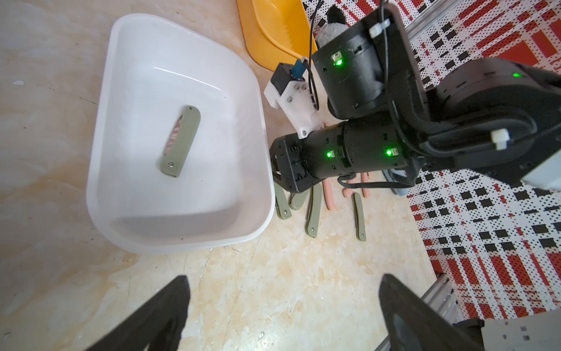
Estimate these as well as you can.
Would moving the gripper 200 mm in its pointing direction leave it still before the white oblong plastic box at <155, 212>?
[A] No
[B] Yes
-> A
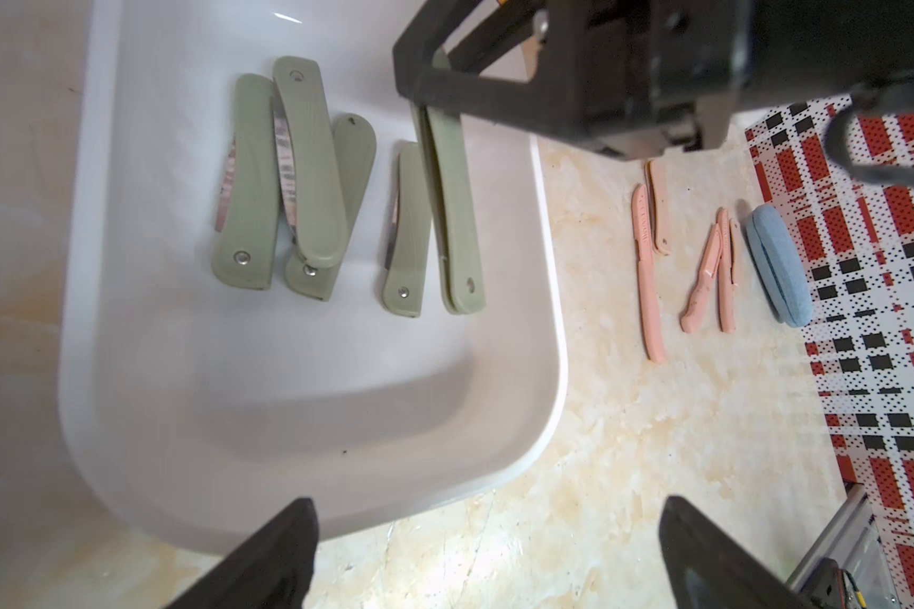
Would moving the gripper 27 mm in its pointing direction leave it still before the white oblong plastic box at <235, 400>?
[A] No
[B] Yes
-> B
